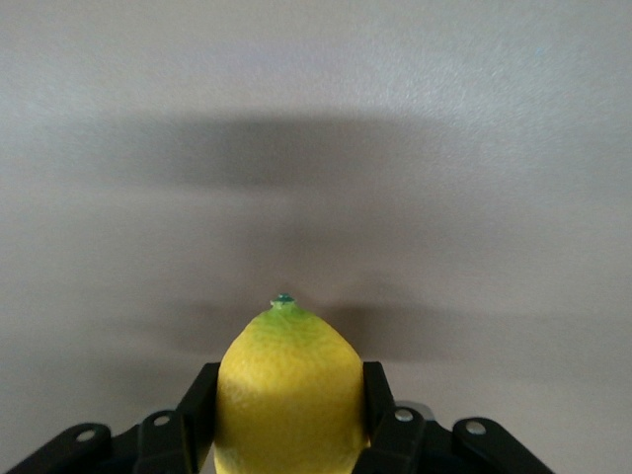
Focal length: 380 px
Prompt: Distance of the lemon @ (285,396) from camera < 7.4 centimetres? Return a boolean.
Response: False

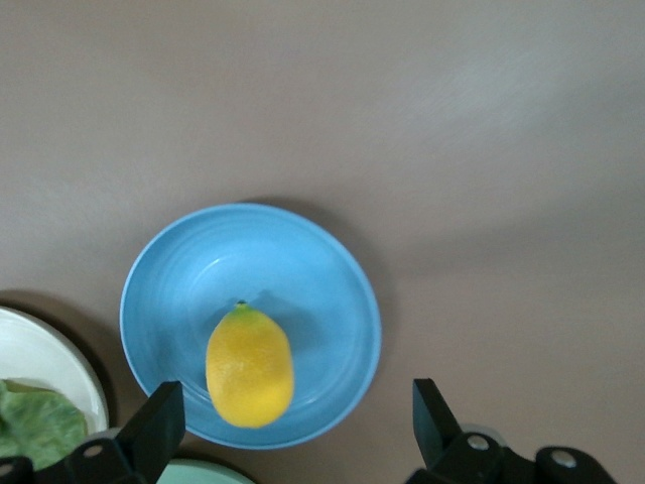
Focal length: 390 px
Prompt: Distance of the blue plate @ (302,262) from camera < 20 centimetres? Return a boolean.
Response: False

